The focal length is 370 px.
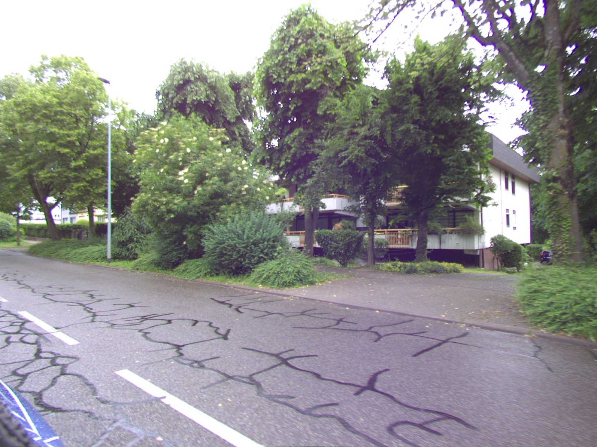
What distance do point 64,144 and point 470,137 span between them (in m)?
19.1

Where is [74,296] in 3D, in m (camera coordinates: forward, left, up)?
(8.78, 5.11, -1.63)

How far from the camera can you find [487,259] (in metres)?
23.7

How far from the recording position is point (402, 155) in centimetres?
1402

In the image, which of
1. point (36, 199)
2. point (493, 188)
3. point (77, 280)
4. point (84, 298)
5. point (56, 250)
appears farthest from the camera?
point (36, 199)

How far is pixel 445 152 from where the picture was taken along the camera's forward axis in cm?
1319

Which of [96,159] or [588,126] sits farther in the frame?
[96,159]

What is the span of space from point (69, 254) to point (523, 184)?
35.1 metres

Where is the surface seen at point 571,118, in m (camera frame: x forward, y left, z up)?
(6.54, -4.98, 1.87)

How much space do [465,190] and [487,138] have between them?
7.40 ft

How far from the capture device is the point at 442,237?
862 inches

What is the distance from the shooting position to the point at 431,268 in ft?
43.8

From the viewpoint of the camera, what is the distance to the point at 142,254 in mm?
18469

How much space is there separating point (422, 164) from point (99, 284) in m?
11.7

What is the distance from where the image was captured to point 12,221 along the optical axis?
4175 cm

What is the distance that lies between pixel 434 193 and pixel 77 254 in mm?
18101

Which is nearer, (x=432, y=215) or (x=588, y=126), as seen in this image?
(x=588, y=126)

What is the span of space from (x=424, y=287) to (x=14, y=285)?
11268 mm

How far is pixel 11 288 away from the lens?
33.4 feet

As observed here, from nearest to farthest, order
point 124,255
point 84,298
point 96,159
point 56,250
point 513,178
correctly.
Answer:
point 84,298 → point 124,255 → point 96,159 → point 56,250 → point 513,178

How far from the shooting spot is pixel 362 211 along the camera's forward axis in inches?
565

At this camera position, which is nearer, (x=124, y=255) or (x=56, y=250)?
(x=124, y=255)

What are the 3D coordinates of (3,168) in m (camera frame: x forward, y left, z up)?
(25.29, 19.20, 3.52)
